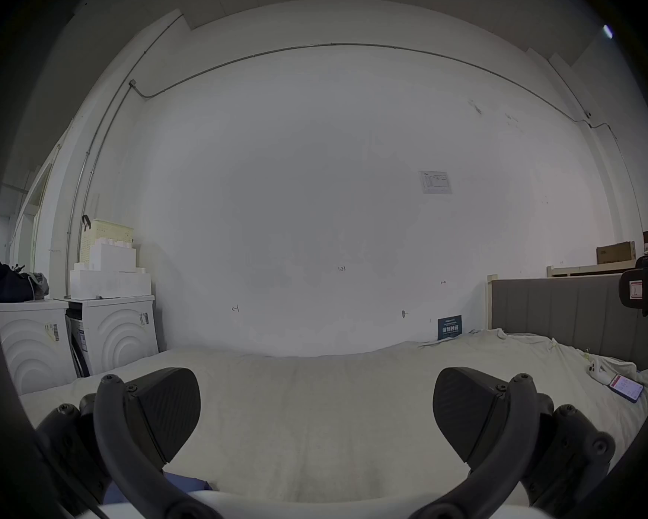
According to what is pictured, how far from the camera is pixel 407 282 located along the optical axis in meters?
1.149

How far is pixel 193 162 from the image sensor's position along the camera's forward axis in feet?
4.236

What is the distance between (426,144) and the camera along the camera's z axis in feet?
4.044

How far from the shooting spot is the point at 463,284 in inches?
44.57

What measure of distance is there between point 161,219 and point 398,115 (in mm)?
1924

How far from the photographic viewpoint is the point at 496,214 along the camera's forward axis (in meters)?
1.167

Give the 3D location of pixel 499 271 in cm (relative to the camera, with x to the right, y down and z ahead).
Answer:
(120.5, 7.5, 112.7)

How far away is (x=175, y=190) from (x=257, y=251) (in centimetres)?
86.2

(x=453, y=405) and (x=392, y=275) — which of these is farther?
(x=392, y=275)

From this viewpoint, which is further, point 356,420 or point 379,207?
point 379,207

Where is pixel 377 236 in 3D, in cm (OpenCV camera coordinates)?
(30.7, -13.3, 118.2)

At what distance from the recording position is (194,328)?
116.4 cm

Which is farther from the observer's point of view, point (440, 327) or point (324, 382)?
point (440, 327)

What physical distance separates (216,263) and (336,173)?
36.69 inches

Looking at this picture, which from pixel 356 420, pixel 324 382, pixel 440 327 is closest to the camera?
pixel 356 420

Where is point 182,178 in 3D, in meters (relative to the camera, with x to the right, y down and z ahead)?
(-1.054, -0.621, 1.283)

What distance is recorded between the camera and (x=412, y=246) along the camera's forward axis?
1.169 meters

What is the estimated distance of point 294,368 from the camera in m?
0.867

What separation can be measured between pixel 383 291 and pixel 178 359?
1.187m

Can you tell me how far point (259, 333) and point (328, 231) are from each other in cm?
71.2

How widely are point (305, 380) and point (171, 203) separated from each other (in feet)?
4.864

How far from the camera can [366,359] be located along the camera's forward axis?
930 millimetres

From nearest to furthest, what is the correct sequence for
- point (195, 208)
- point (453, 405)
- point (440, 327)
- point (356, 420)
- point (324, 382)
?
point (453, 405) < point (356, 420) < point (324, 382) < point (440, 327) < point (195, 208)
